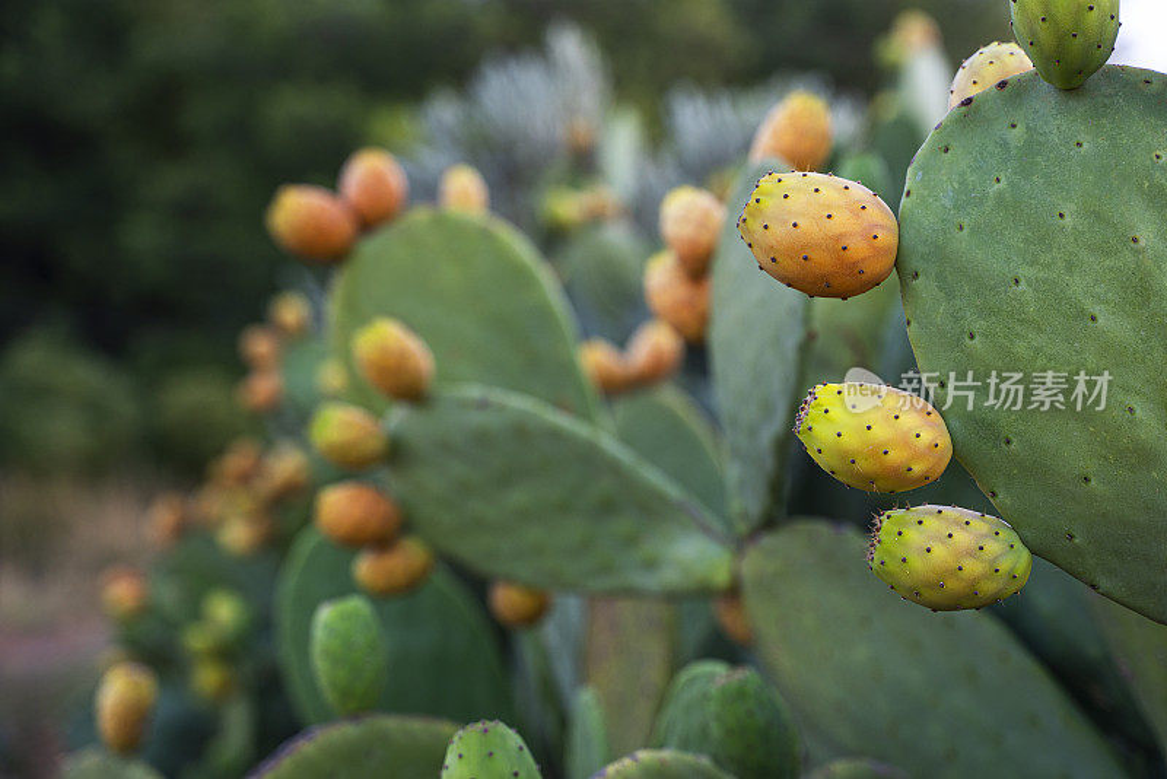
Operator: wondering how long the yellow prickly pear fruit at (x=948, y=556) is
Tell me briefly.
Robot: About 7.8 centimeters.
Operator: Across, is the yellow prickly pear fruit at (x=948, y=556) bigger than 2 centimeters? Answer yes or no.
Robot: Yes
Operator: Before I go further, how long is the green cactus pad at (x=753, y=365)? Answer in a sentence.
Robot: I'd say 24.1 centimeters.
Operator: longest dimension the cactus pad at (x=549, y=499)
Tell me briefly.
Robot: Looks like 26.7 centimeters.
